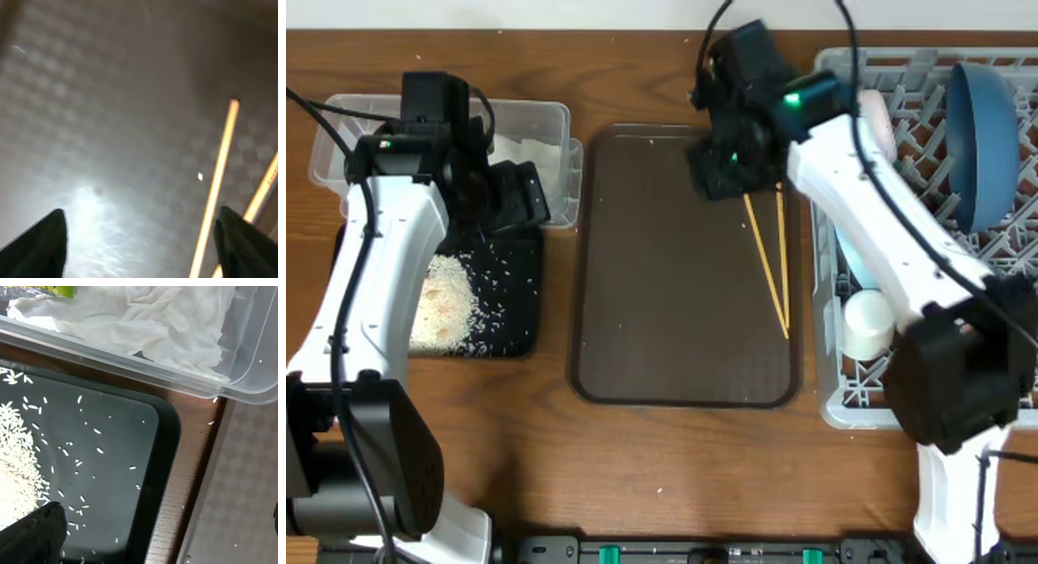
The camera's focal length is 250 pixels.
The side of the gripper that the black tray at column 119, row 464 is on is the left.
The fingertips would come level with the black tray at column 119, row 464 after a forward move of 11 cm.
